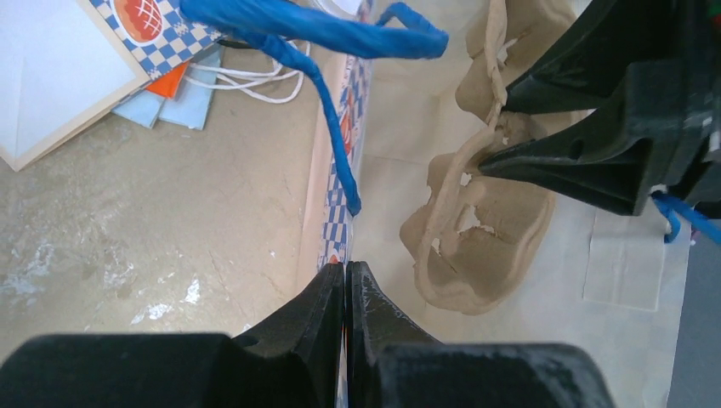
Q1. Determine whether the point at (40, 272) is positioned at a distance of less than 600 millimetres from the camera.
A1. yes

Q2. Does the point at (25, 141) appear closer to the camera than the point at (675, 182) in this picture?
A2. no

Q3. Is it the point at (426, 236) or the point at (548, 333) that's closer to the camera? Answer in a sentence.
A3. The point at (426, 236) is the nearer one.

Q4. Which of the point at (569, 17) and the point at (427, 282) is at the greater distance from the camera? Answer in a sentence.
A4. The more distant is the point at (569, 17).

